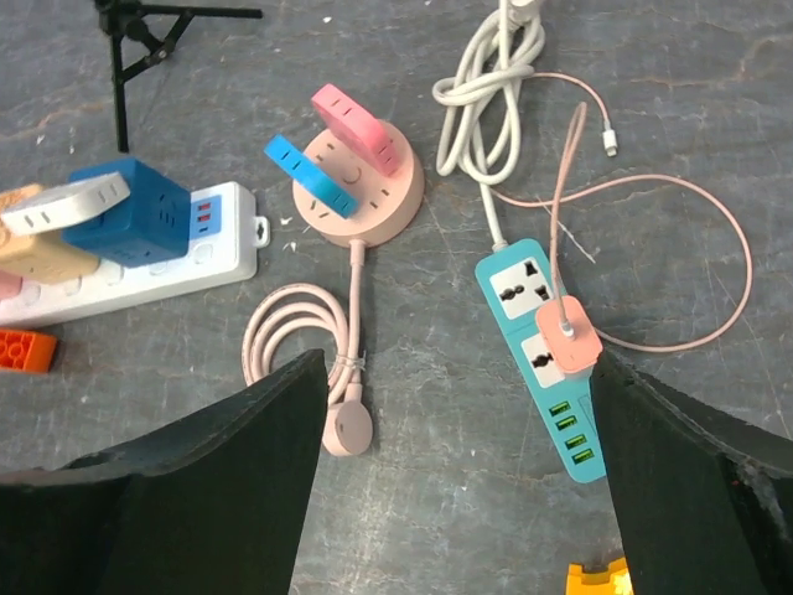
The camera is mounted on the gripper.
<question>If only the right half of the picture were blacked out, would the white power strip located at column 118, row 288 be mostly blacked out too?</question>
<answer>No</answer>
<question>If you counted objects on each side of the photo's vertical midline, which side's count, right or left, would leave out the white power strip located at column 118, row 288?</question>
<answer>Right</answer>
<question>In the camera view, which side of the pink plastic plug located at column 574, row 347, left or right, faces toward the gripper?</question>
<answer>Left</answer>
